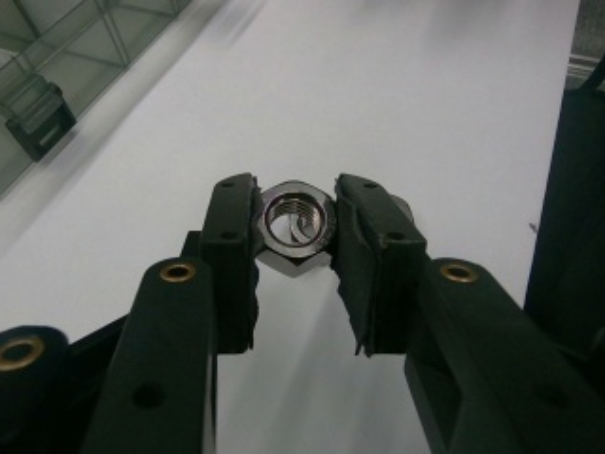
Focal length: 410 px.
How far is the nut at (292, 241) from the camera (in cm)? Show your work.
Physical size ≈ 2.4 cm
Endpoints: (285, 275), (304, 185)
Size in the image = √((304 - 285)² + (275 - 185)²) = 92 px
Depth = focal length · physical size / size in the image = 410 · 2.4 / 92 = 10.7 cm
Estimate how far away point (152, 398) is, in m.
0.054
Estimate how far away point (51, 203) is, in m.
0.174
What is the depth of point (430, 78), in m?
0.191
